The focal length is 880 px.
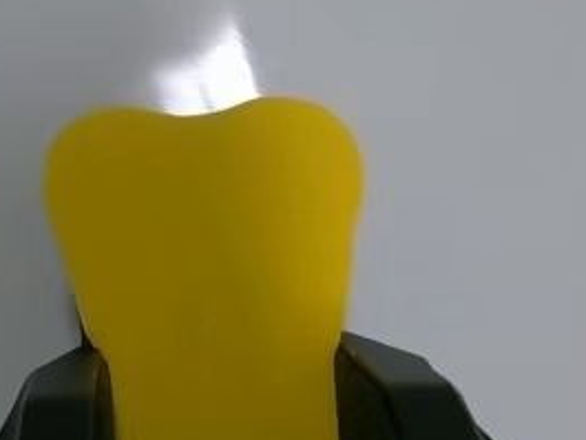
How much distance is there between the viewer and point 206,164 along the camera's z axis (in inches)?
3.80

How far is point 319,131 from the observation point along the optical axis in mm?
100

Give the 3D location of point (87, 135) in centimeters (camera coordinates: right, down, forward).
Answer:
(-2.3, -0.9, 9.6)

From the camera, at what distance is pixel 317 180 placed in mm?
99

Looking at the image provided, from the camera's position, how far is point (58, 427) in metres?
0.07

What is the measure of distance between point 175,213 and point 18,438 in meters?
0.03

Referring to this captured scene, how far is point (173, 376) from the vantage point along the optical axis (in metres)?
0.09

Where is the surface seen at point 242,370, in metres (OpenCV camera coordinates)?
(-0.005, 0.016, 0.091)

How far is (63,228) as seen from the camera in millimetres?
93

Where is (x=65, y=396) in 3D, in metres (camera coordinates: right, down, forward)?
(-0.021, 0.016, 0.078)

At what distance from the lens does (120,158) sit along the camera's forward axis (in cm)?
9.6

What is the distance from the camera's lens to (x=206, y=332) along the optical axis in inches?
3.63

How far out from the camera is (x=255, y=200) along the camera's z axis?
0.10 m
